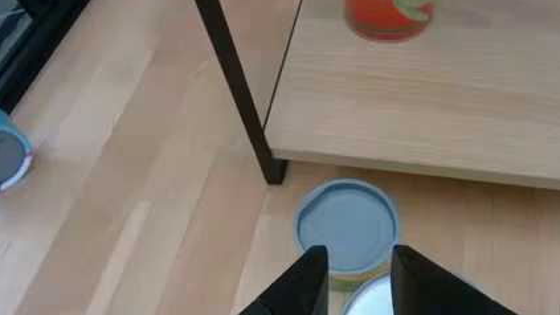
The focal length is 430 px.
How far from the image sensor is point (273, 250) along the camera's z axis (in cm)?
28.6

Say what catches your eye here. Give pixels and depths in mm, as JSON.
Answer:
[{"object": "flat blue-grey-topped can", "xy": [344, 225], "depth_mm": 263}]

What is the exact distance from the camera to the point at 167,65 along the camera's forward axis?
1.310 ft

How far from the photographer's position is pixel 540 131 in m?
0.259

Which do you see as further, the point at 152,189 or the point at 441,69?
the point at 152,189

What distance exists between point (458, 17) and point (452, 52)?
1.46 inches

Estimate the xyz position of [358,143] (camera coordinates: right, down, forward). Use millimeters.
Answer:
(50, -9, 272)

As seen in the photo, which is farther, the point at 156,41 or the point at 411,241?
the point at 156,41

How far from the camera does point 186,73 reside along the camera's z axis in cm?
39.1

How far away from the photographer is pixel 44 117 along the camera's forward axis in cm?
38.3

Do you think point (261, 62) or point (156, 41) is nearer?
point (261, 62)

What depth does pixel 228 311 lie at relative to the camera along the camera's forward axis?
0.876 feet

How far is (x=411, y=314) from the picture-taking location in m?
0.083

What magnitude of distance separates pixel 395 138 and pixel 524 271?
118 millimetres

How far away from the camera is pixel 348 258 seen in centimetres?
24.9

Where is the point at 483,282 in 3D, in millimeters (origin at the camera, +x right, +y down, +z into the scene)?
(128, 78, 253)

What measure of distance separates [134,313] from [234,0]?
1.001 ft

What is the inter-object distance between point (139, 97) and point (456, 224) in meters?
0.276
